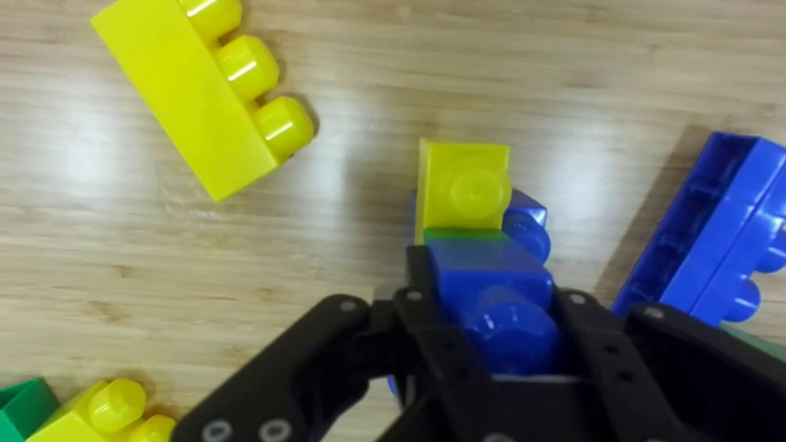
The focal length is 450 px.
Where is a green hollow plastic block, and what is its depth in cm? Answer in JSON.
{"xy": [28, 403], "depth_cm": 26.4}
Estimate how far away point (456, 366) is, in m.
0.090
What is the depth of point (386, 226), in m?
0.255
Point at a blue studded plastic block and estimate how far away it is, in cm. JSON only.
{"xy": [719, 241], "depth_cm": 22.5}
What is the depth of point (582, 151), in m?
0.245
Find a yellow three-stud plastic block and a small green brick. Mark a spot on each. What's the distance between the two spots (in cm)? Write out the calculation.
Yellow three-stud plastic block: at (200, 80), depth ≈ 20.3 cm
Small green brick: at (432, 234), depth ≈ 17.0 cm
Gap across the image ≈ 12.3 cm
Depth gap = 20.3 - 17.0 = 3.3 cm
Distance = √(gap across the image² + depth gap²) = √(12.3² + 3.3²) = 12.7 cm
